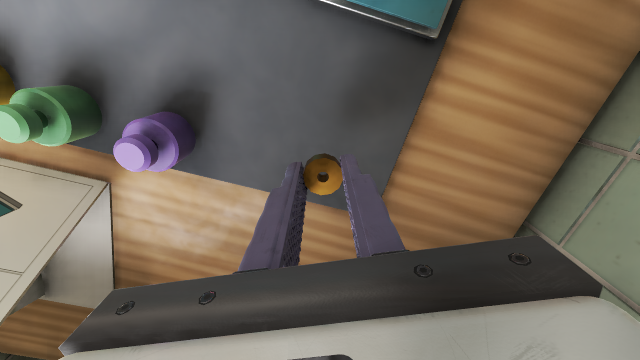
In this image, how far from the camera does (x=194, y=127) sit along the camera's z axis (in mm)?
241

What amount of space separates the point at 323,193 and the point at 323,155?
0.095 ft

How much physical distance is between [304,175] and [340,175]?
27 millimetres

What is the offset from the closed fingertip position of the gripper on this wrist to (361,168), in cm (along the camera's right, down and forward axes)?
(3.8, -0.5, 5.0)

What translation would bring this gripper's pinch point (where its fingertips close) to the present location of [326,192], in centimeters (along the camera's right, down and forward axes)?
(0.2, 1.5, -0.7)

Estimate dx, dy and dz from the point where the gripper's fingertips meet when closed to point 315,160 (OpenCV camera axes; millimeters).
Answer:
(-6, -8, -17)

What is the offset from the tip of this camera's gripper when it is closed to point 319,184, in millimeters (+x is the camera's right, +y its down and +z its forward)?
(-3, 9, -10)

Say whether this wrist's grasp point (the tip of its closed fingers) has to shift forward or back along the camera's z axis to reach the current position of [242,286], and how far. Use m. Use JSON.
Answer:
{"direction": "back", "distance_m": 0.133}

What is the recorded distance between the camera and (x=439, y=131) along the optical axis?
0.26m

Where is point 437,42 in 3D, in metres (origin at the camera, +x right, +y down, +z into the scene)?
(0.095, -0.111, 0.215)

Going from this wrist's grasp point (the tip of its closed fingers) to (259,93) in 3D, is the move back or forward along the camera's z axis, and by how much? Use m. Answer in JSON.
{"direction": "forward", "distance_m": 0.021}

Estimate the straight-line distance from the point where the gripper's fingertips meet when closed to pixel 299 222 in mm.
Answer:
64

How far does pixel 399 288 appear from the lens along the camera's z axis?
0.07 meters

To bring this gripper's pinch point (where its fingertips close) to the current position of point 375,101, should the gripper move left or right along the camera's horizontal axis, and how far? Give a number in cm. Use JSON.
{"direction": "right", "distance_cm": 4.6}

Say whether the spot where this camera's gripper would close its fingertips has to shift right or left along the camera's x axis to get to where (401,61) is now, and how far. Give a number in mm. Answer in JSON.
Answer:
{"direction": "right", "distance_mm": 65}

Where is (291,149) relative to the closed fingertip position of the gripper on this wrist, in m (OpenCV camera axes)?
(-0.029, -0.023, 0.042)

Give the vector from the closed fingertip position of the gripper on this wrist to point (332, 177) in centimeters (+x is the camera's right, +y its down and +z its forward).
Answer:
(0.7, 0.4, -1.2)

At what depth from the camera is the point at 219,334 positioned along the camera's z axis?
2.50 inches

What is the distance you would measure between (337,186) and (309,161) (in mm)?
28

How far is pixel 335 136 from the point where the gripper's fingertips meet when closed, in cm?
5.2
